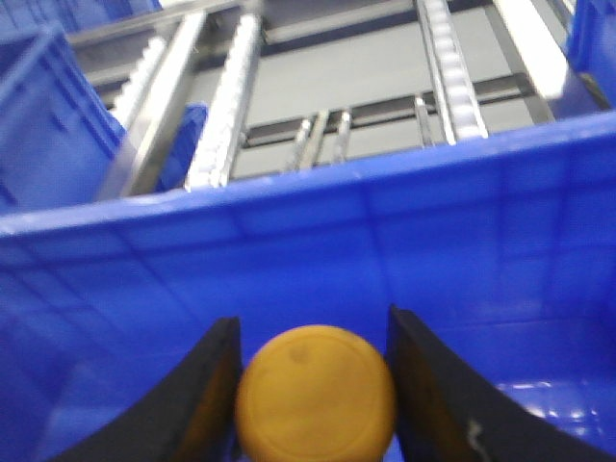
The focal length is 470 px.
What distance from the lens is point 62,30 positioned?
0.52 meters

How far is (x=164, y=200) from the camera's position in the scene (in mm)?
251

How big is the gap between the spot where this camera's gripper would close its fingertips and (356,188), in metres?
0.12

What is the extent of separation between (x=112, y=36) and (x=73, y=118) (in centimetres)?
40.6

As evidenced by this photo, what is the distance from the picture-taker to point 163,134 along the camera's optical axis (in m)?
0.61

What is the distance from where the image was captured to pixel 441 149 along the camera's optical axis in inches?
8.62

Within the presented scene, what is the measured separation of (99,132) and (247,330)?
35.2 cm

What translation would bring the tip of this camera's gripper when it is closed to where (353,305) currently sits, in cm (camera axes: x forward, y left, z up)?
(18.9, -2.7, -2.3)

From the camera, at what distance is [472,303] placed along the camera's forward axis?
29.9cm

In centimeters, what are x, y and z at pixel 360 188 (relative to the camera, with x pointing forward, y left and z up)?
(22.7, -2.3, 1.6)

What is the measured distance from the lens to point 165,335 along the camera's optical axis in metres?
0.35

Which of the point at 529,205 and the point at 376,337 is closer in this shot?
the point at 529,205

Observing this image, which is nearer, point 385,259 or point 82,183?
point 385,259

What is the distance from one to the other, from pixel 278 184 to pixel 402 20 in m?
0.63

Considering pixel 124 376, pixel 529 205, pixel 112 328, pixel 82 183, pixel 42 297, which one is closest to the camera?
pixel 529 205

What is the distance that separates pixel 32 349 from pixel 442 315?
293 millimetres

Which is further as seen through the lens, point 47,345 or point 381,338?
point 47,345

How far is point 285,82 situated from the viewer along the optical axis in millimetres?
714

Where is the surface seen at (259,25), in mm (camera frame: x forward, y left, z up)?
(789, 87, 326)

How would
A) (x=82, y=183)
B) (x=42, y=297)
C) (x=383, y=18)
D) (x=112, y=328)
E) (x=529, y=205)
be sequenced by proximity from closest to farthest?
(x=529, y=205)
(x=42, y=297)
(x=112, y=328)
(x=82, y=183)
(x=383, y=18)

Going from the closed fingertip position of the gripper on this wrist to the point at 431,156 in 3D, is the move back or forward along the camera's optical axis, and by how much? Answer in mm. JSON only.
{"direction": "forward", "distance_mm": 101}

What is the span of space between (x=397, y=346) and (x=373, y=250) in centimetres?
16.1

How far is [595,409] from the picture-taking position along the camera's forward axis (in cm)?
26.8

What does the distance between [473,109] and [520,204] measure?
0.884ft

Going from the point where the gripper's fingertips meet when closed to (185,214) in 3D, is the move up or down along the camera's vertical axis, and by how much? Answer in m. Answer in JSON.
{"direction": "up", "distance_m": 0.036}

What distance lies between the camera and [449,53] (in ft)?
1.78

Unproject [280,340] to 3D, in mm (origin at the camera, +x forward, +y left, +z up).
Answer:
(107, 7, -27)
